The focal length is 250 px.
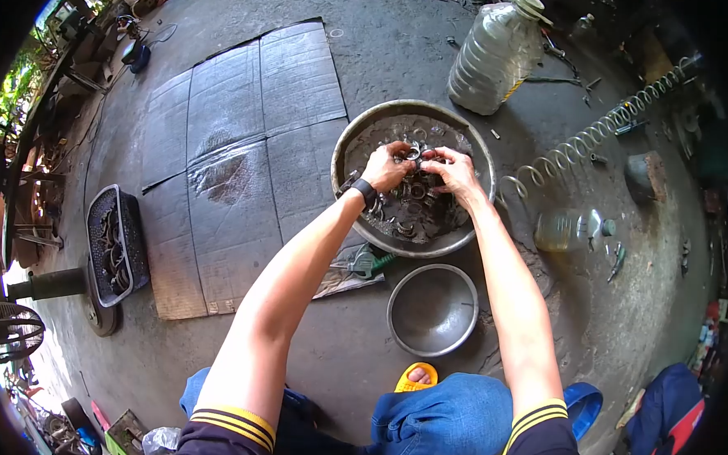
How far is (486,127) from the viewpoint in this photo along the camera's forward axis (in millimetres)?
544

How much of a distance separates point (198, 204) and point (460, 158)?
602 mm

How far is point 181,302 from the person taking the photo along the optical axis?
51.4cm

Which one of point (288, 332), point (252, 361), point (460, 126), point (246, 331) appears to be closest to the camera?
point (252, 361)

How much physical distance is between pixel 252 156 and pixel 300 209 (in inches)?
7.17

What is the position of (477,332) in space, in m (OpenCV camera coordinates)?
(0.267, 0.244, 0.511)

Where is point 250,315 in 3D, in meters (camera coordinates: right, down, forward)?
(-0.111, 0.086, 0.218)

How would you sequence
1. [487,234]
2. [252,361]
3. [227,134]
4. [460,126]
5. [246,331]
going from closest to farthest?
1. [252,361]
2. [246,331]
3. [487,234]
4. [460,126]
5. [227,134]

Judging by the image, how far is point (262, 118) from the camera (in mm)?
550

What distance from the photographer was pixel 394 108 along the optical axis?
1.579 ft

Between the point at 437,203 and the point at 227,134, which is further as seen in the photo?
the point at 227,134

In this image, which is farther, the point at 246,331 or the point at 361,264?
the point at 361,264

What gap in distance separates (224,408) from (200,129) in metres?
0.677

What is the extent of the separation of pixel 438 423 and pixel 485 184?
1.482ft

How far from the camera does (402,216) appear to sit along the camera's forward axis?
496mm

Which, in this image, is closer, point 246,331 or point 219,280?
point 246,331

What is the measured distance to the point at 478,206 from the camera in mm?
359

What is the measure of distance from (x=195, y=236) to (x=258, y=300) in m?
0.444

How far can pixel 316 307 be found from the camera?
532mm

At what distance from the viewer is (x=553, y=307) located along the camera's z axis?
530 mm

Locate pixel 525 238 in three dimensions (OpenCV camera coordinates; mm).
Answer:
(403, 24, 532)

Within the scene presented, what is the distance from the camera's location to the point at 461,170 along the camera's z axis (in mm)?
389

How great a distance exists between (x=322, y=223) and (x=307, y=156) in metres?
0.283
